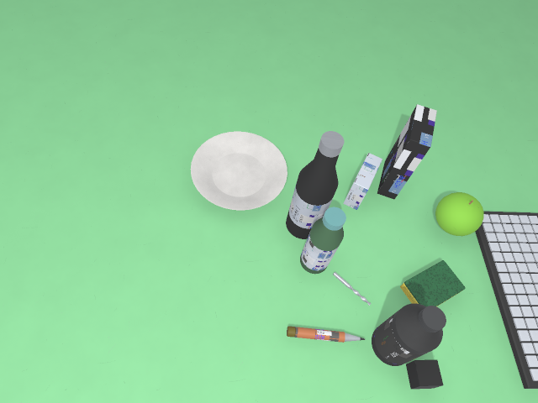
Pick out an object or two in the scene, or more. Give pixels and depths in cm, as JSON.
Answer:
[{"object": "box", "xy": [408, 151], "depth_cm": 66.2}, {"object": "sponge", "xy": [433, 285], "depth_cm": 66.4}]

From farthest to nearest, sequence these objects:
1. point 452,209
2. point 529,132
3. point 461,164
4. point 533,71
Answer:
point 533,71
point 529,132
point 461,164
point 452,209

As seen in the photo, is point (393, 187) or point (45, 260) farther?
point (393, 187)

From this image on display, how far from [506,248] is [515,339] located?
0.517 ft

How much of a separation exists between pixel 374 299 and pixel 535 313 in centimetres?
25.9

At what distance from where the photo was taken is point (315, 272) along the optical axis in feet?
2.216

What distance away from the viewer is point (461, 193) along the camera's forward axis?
2.349 ft

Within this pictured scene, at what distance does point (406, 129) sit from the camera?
70.0 cm

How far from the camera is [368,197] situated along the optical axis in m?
0.770

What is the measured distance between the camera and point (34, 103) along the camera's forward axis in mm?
808

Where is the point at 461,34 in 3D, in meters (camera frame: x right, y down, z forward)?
(0.493, -0.428, 1.059)

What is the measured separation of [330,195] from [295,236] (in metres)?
0.139

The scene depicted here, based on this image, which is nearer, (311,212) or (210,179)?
(311,212)

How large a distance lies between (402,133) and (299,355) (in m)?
0.415

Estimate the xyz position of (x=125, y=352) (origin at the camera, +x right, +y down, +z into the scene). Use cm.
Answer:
(-20.5, 21.6, 59.1)

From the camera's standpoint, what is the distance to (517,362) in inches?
24.92

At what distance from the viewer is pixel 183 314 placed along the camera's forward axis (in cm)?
62.7

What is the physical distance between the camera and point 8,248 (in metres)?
0.654
